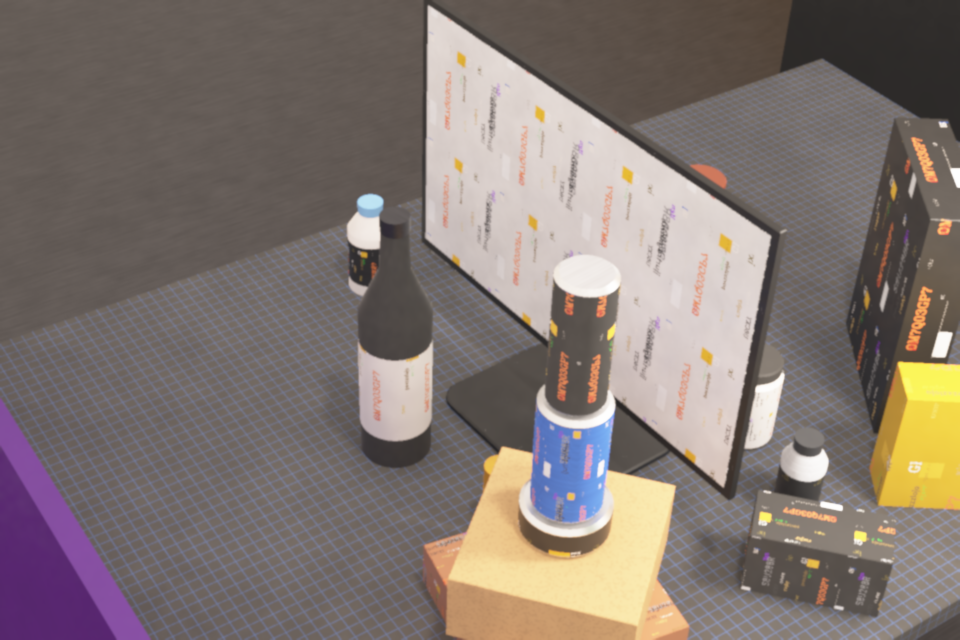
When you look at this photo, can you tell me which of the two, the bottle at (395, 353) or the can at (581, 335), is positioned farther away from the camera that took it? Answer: the bottle
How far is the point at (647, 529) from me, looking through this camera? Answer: 4.5 ft
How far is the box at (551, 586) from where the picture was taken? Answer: 4.3 ft
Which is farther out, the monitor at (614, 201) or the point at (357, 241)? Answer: the point at (357, 241)
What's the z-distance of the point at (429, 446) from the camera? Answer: 5.3 ft
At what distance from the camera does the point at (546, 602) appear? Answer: 4.3 ft
